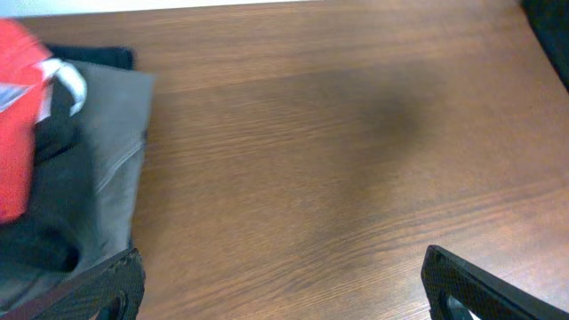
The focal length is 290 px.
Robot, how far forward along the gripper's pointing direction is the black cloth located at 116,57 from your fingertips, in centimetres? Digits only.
30.2
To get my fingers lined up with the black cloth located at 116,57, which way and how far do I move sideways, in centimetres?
left by 20.9
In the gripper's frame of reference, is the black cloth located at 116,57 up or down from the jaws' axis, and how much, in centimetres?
up by 3.1
